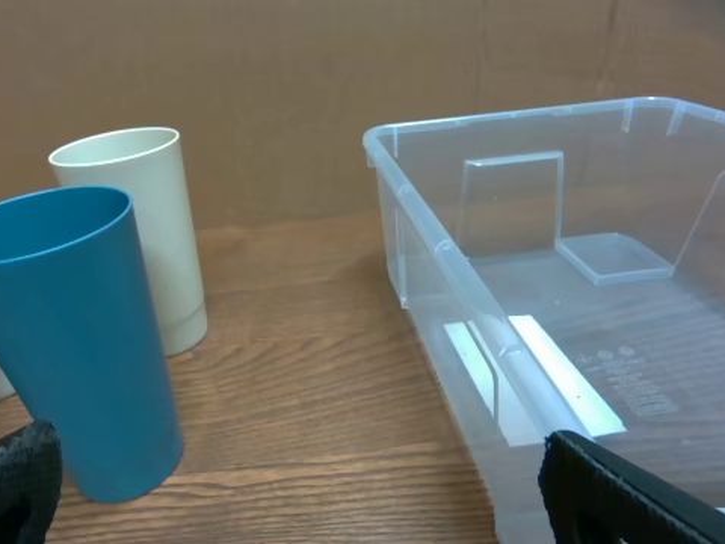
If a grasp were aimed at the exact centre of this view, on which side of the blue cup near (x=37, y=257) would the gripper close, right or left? right
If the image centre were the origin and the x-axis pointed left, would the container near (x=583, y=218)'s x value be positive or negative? negative
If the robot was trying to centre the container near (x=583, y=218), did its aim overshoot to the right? no
